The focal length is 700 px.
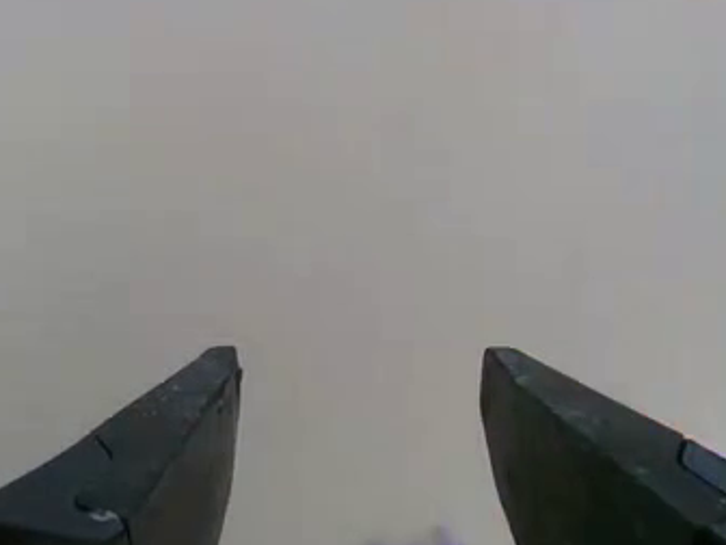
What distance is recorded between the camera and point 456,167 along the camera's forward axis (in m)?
0.162

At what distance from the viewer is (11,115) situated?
126mm

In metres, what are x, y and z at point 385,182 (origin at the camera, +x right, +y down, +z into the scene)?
(0.004, -0.020, 0.155)

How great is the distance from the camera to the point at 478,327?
0.165 m

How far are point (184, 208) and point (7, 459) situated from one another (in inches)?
2.35

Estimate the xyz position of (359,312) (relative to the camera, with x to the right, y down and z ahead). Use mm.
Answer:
(-1, 9, 154)

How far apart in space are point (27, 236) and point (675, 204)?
6.03 inches

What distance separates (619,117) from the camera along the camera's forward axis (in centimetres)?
17.7

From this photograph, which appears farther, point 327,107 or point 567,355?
point 567,355

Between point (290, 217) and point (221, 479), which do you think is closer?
point (221, 479)

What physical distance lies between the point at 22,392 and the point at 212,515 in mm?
62

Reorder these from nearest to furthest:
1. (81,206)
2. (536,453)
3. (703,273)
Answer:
(536,453)
(81,206)
(703,273)

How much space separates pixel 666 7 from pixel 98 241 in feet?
0.487

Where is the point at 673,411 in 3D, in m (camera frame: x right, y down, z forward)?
(0.077, 0.035, 0.187)

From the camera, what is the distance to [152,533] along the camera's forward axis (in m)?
0.064

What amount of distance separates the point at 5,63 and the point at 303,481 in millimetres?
104

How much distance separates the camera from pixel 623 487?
0.070 meters

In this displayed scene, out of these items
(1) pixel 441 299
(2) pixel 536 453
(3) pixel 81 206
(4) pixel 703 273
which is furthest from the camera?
(4) pixel 703 273

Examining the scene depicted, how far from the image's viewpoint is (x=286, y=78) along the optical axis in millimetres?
146

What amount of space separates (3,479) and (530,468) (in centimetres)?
9.9

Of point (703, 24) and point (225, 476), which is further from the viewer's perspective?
point (703, 24)

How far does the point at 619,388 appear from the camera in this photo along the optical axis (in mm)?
180

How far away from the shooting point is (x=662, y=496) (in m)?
0.065
